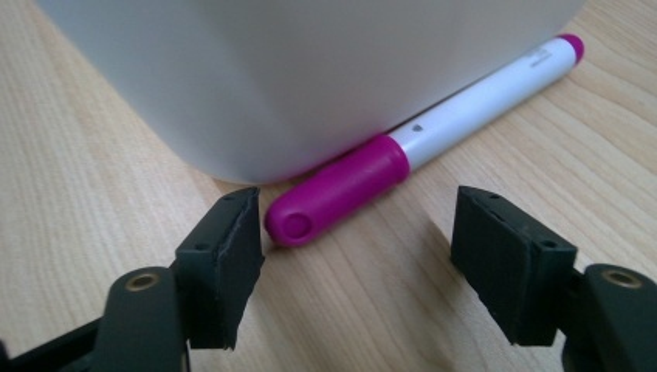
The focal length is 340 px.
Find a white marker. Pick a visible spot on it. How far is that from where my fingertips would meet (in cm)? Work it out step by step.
Where the fingertips would meet: pixel (354, 205), depth ≈ 11.2 cm
White marker: pixel (377, 166), depth ≈ 10.2 cm
Forward = object depth − fingertip depth = 10.2 − 11.2 = -1.0 cm
Right of the fingertips ≈ 0.6 cm
Down from the fingertips ≈ -1.2 cm
Straight-line distance = √(forward² + right² + down²) = √((-1.0)² + 0.6² + (-1.2)²) = 1.7 cm
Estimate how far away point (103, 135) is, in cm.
12.5
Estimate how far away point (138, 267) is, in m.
0.105
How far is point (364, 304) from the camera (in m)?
0.101
